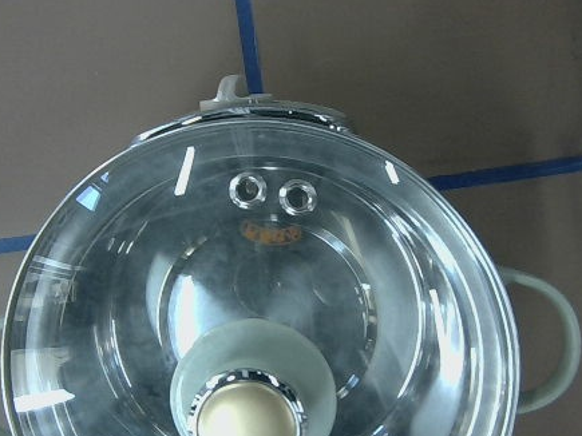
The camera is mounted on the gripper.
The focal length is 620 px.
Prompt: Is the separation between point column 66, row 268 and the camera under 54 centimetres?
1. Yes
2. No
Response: 1. Yes

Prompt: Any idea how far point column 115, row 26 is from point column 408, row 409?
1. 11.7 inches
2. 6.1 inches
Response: 1. 11.7 inches

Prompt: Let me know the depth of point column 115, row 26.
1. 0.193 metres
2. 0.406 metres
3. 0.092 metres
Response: 2. 0.406 metres

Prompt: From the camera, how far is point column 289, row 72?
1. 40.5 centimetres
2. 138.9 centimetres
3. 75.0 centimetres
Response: 1. 40.5 centimetres

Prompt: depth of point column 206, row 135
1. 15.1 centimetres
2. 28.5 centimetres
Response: 2. 28.5 centimetres

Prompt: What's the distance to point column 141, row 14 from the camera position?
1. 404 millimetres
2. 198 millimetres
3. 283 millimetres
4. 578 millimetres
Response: 1. 404 millimetres

